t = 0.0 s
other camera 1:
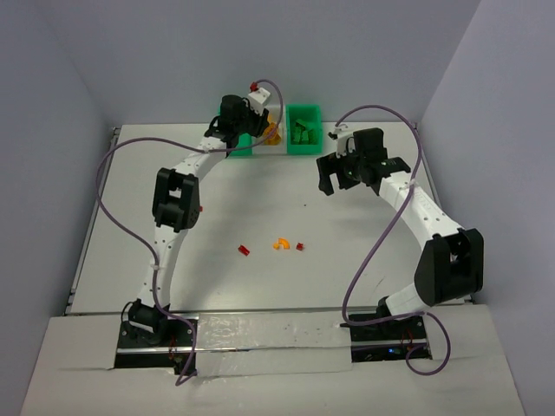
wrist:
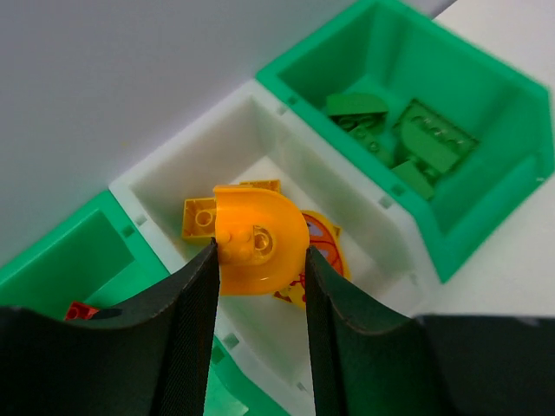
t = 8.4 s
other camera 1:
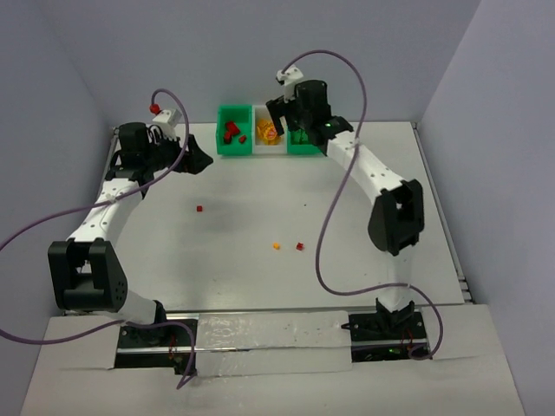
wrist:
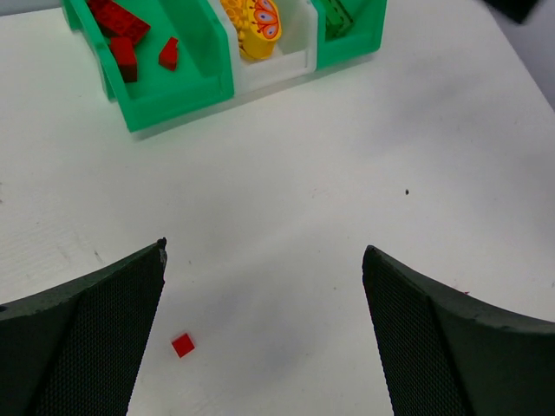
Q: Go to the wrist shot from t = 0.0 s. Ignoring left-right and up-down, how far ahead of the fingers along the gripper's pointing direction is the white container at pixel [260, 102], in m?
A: The along-axis distance from the fingertips to the white container at pixel [260, 102] works out to 0.116 m.
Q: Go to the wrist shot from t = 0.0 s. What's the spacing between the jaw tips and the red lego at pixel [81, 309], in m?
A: Straight-line range from the fingertips to the red lego at pixel [81, 309]: 0.177 m.
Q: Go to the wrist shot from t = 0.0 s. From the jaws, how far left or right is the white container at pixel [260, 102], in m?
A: Centering the tool tip on the white container at pixel [260, 102] calls for a sideways translation of 0.006 m to the left.
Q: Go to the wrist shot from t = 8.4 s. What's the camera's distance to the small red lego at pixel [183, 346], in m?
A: The small red lego at pixel [183, 346] sits 0.316 m from the camera.
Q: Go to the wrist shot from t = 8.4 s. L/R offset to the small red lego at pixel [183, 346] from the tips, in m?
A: Lining my fingers up with the small red lego at pixel [183, 346] takes a sideways move of 0.081 m to the left.
